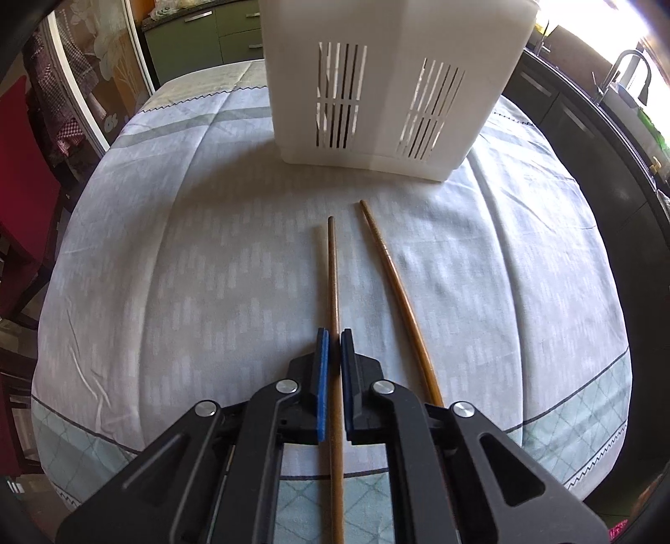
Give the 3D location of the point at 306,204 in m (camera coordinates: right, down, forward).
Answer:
(-0.017, -0.046, 0.164)

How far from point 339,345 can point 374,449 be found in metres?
0.060

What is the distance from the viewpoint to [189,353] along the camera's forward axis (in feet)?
0.401

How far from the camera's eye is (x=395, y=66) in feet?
0.321

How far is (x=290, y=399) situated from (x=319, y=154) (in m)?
0.155

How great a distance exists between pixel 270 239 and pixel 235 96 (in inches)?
8.04

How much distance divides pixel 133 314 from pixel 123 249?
0.181 feet

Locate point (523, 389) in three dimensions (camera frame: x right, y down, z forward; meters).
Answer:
(0.125, 0.075, 0.122)

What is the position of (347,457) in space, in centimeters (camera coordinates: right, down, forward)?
(0.8, 9.3, 10.7)

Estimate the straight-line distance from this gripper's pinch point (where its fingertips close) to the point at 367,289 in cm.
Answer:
3.5

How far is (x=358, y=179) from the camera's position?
0.175 metres

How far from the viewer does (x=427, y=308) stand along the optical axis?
14.1 centimetres

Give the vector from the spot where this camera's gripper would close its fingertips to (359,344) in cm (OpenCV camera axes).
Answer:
(1.4, 0.2, 0.1)

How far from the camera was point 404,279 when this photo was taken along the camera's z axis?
147mm

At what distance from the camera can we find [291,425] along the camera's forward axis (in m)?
0.067

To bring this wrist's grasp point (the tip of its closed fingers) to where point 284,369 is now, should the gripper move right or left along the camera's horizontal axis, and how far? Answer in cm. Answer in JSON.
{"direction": "left", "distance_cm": 2.5}

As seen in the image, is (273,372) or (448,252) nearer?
(273,372)

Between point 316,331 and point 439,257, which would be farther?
point 439,257

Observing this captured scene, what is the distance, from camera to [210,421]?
61 millimetres

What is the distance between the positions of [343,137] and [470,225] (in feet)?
0.355

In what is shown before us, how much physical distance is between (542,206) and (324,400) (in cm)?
26.1

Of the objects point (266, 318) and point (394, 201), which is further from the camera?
point (394, 201)

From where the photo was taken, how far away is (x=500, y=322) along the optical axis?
0.457ft

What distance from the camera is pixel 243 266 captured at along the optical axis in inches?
5.68

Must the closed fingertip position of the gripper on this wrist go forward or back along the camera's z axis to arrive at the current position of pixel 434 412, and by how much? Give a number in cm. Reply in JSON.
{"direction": "back", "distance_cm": 5.9}

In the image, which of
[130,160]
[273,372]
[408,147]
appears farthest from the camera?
[130,160]

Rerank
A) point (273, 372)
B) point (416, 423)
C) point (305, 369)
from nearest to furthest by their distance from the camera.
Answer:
1. point (416, 423)
2. point (305, 369)
3. point (273, 372)
